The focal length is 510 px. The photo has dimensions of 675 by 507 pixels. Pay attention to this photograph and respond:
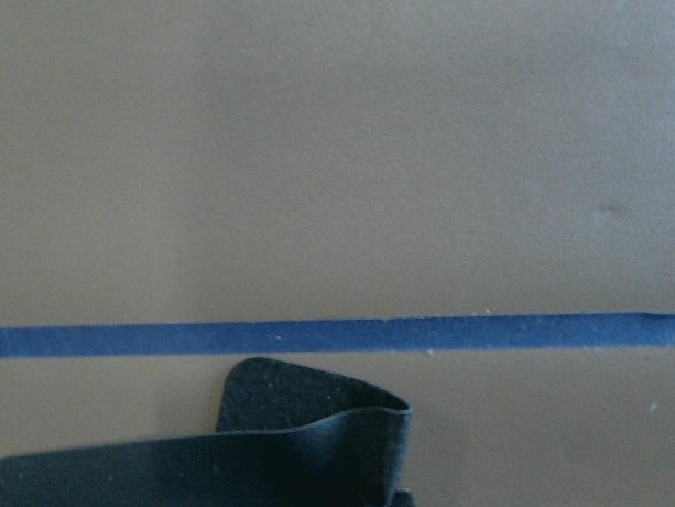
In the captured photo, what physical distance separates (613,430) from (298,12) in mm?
159

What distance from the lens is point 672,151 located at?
0.148 metres

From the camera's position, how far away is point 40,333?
0.170 m

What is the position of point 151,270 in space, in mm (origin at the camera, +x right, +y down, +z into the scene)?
(-60, 5, 165)

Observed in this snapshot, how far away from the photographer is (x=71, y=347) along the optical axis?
0.169 m

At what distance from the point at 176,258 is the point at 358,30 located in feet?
0.301

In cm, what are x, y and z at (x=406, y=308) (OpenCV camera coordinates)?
(2.1, 1.7, 15.7)

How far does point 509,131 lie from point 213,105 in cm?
9.2

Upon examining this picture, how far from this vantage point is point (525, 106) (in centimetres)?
15.2

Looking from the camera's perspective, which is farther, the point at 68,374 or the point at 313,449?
the point at 68,374

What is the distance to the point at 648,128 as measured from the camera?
149 mm

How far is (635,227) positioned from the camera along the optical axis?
0.491ft

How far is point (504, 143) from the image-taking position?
0.502 ft

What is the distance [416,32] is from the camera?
0.508ft

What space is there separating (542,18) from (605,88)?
28mm

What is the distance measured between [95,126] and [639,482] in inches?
7.95

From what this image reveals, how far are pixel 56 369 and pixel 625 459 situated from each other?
0.596 feet

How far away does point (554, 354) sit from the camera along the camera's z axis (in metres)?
0.153

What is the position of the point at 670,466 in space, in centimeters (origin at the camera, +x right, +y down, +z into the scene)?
(9.9, 6.4, 15.1)
